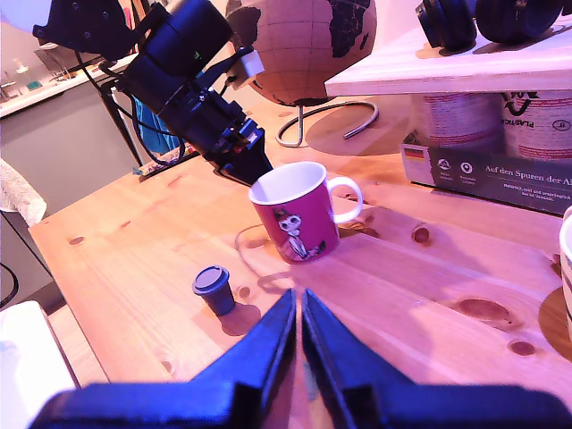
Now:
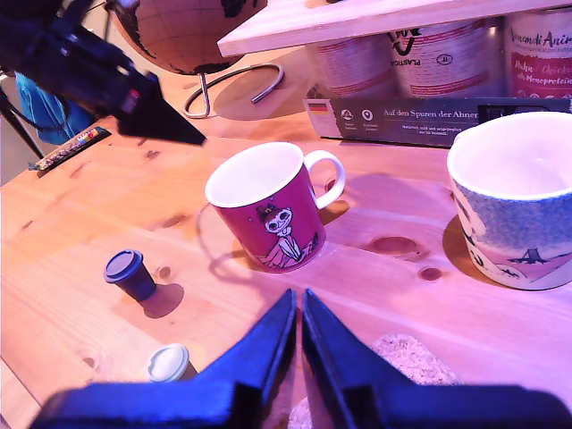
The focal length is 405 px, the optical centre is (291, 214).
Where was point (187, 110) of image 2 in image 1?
[280, 137]
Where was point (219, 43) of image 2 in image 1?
[326, 83]
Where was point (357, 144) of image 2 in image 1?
[451, 195]
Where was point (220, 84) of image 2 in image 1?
[314, 116]
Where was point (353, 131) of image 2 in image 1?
[448, 182]
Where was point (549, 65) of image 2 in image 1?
out of view
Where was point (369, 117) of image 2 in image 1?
[468, 170]
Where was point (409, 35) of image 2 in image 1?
[526, 97]
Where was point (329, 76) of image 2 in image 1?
[431, 125]
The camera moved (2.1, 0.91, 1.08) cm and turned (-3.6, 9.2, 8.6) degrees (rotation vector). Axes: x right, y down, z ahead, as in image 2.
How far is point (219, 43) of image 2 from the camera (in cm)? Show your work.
In image 1: (326, 83)
Lens distortion: small
Corrected for the turn = (326, 83) rotated by (3.6, -9.2, -8.6) degrees = (239, 55)
Shift in x = 239 - 219 = 20 px
Pixels from centre = 239 - 291 = -52 px
Depth = (focal length × move right - pixels from centre × move ahead) / shift = (405 × 2.1 - (-52) × 1.08) / 20 = (850.5 - (-56.16)) / 20 = 906.66 / 20 = 45.3 cm
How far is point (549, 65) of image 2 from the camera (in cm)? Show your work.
In image 1: out of view, so can't triangulate
Estimated depth ≈ 30.5 cm
